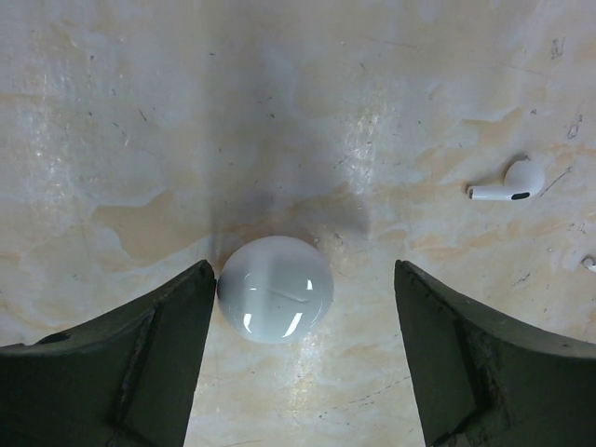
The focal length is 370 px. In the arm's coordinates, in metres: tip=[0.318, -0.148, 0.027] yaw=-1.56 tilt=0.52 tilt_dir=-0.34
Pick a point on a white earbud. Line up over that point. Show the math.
White earbud: at (524, 177)
Going straight down, the gripper lands at: (305, 270)
Gap right in the image: about 0.098 m
Gap up in the image: about 0.032 m
Image right, in the arm's axes = (cos(yaw), sin(yaw)) = (cos(-1.56), sin(-1.56)) = (0.011, -1.000)
Image up, in the arm's axes = (-sin(yaw), cos(yaw)) = (1.000, 0.011)
Move = gap right * image right + gap up * image up = 0.098 * (0.011, -1.000) + 0.032 * (1.000, 0.011) = (0.033, -0.098) m
Target = tip + move = (0.318, -0.148) + (0.033, -0.098) = (0.351, -0.246) m
Distance to move = sqrt(0.033^2 + (-0.098)^2) = 0.103 m
Lined up already (within 0.02 m)? 0.103 >= 0.02, so no
